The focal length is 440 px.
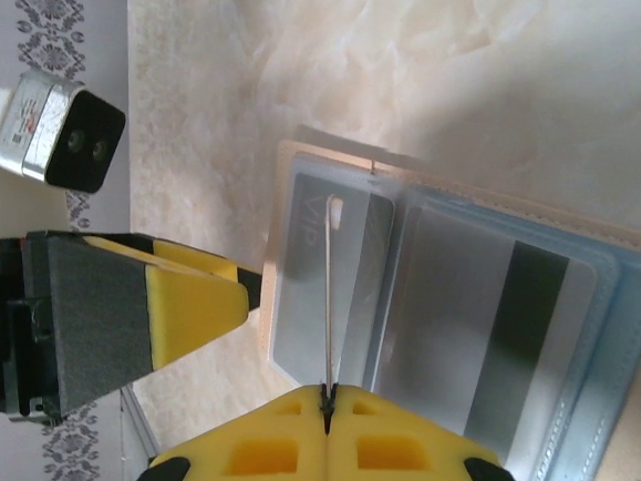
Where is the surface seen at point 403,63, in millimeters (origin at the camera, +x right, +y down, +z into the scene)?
(27, -58, 143)

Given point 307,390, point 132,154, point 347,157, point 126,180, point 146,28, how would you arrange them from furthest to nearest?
point 126,180 > point 132,154 > point 146,28 > point 347,157 > point 307,390

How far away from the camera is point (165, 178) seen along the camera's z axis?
0.391 meters

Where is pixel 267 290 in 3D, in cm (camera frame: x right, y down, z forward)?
(-2.6, 2.5, 21.7)

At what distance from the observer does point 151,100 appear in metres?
0.422

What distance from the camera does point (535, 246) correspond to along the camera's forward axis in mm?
108

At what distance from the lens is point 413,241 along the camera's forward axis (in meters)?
0.143

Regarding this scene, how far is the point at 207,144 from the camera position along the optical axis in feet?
0.979

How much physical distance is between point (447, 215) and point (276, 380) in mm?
143

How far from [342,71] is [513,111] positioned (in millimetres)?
79

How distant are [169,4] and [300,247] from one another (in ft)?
0.935

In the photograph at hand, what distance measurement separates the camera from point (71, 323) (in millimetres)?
145

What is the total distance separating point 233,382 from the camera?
0.924 ft

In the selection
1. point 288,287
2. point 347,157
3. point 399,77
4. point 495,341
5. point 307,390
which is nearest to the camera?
point 307,390

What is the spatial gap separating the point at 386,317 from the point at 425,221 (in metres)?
0.039

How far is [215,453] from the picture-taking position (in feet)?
0.212

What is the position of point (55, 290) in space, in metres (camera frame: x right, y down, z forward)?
(-0.088, 0.017, 0.145)

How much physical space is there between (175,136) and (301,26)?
20.0 centimetres

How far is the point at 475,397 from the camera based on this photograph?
0.125 metres

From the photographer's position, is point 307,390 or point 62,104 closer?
point 307,390

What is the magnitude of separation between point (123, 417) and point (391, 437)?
70.1 centimetres

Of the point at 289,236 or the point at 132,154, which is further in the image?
the point at 132,154

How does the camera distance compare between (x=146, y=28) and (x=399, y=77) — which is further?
(x=146, y=28)
